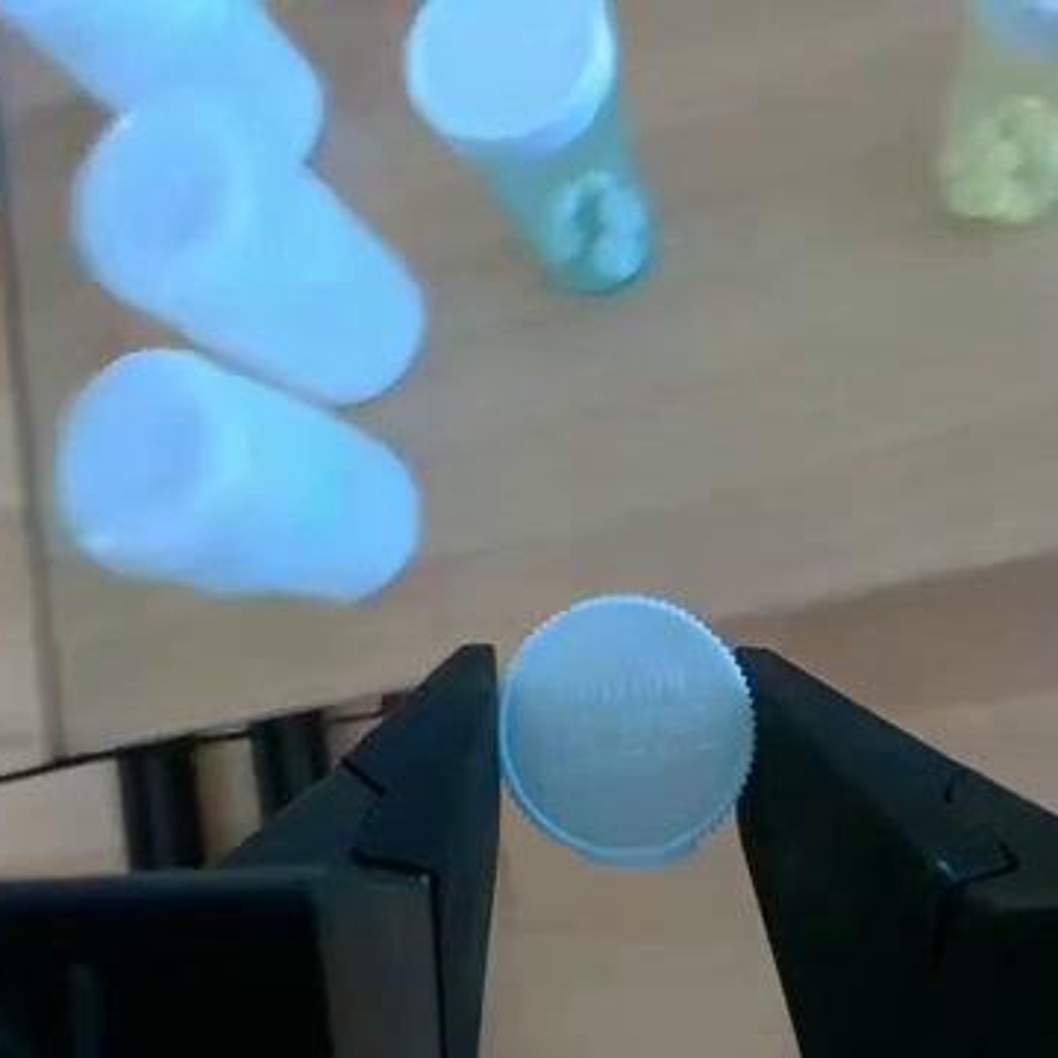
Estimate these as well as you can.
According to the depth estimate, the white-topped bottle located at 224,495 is 0.13 m from the camera.
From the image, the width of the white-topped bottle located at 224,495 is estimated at 0.03 m.
